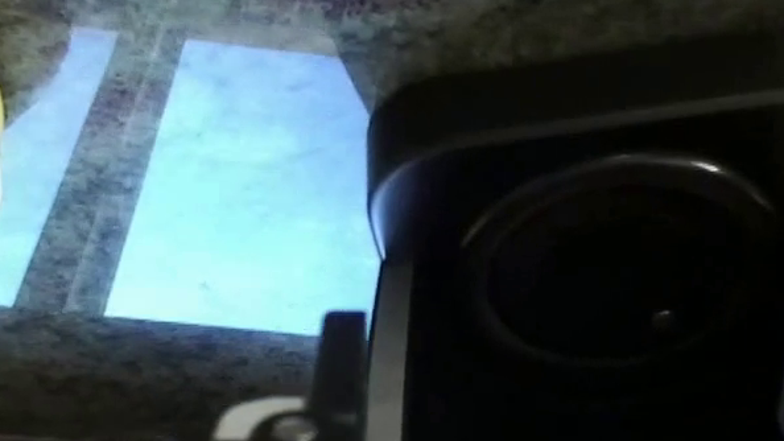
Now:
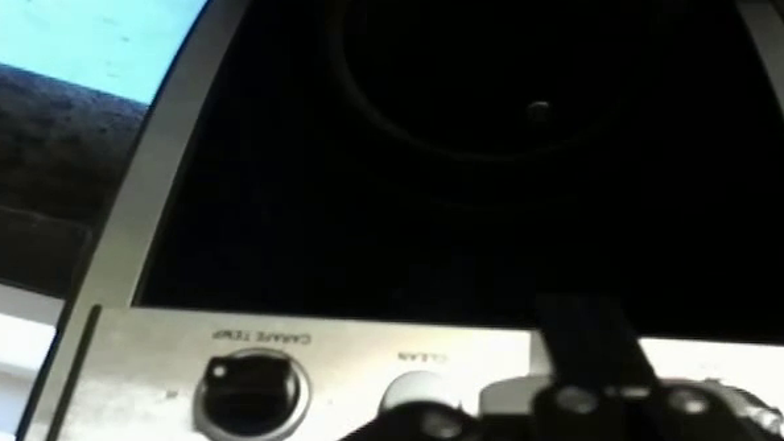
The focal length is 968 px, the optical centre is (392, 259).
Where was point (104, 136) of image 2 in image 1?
[278, 382]
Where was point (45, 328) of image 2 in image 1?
out of view
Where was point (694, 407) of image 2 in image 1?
on the gripper
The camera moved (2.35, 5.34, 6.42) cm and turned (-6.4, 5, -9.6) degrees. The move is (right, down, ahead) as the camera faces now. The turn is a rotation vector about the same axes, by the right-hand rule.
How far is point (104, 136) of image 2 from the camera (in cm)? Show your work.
Match in image 1: (278, 382)
Lens distortion: small
Corrected for the turn = (278, 382) rotated by (6.4, -5, 9.6) degrees = (183, 247)
Parallax in y = 247 - 136 = 111 px
Pixels from centre = 247 - 259 = -12 px
Depth = (focal length * move down - pixels from centre * move ahead) / parallax = (968 * 5.34 - (-12) * 6.42) / 111 = (5169.12 - (-77.04)) / 111 = 5246.16 / 111 = 47.3 cm
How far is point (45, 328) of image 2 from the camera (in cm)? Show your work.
Match in image 1: out of view, so can't triangulate
Depth by eye ≈ 46.8 cm
